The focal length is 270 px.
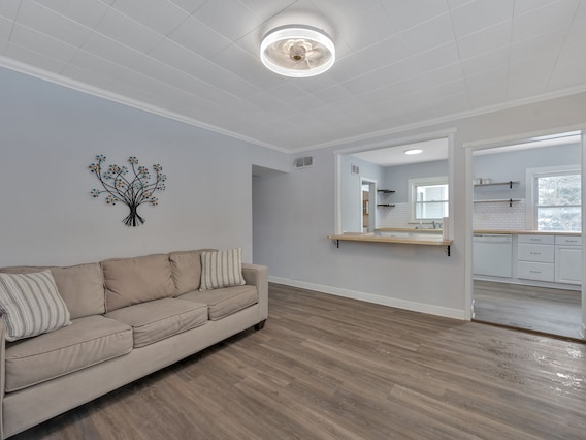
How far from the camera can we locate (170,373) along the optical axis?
88.5 inches

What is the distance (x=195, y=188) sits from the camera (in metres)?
3.53

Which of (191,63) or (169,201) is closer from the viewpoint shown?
(191,63)

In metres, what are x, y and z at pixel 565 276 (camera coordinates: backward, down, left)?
(-4.37, 0.93, -4.53)

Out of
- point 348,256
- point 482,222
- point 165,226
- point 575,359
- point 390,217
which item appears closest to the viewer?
point 575,359

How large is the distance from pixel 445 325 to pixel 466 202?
57.7 inches

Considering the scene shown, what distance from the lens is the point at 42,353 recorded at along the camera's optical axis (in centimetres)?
162

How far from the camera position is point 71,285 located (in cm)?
225

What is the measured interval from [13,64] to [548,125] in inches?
192

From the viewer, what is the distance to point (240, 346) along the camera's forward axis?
8.77 feet

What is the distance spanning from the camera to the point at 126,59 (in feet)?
7.24

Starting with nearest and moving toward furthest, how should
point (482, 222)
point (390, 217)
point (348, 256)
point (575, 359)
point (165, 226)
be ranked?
point (575, 359)
point (165, 226)
point (348, 256)
point (482, 222)
point (390, 217)

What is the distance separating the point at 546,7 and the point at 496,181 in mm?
4675

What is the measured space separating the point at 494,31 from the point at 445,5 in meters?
0.49

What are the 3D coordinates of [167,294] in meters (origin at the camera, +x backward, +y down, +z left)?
(-2.74, 0.74, 1.22)

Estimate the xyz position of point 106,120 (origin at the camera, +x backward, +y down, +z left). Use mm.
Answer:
(-2780, -982, 1830)

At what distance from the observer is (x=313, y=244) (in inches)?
187

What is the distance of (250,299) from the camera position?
2.86 metres

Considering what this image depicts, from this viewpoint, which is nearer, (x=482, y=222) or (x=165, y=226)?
(x=165, y=226)

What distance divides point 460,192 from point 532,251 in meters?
2.73

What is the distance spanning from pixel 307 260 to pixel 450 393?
122 inches

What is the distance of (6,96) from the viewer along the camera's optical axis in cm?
227
